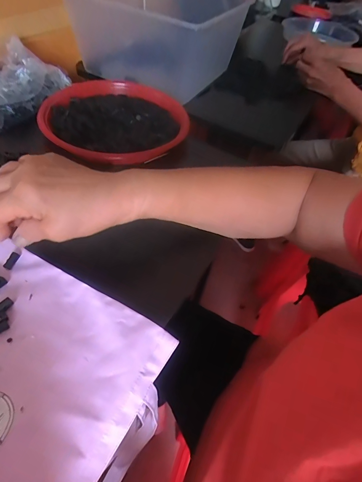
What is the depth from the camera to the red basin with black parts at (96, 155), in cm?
49.5
